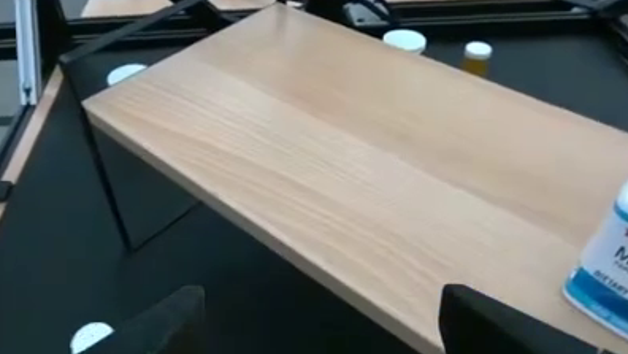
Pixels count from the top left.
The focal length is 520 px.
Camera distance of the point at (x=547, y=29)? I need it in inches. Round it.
Around 28 in

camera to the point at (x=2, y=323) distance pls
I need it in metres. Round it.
Around 0.37 m

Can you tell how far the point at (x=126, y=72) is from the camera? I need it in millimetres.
Around 516 mm

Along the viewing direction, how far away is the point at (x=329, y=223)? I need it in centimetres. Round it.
Around 26 cm

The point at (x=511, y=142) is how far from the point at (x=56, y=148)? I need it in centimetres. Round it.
Around 44 cm

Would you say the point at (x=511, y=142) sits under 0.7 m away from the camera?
Yep

